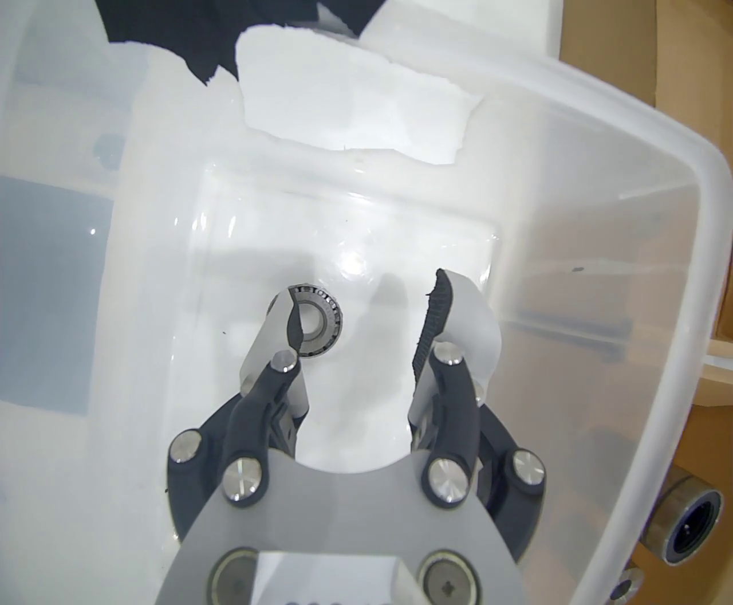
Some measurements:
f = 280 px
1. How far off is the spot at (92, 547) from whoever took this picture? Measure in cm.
14.8 cm
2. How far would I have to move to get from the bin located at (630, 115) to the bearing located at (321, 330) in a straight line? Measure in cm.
14.1 cm
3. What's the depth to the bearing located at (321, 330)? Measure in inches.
5.8 in
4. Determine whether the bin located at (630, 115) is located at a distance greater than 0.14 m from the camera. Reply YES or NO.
NO
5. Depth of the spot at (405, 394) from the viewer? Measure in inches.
6.4 in
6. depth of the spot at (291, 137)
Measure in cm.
10.8 cm
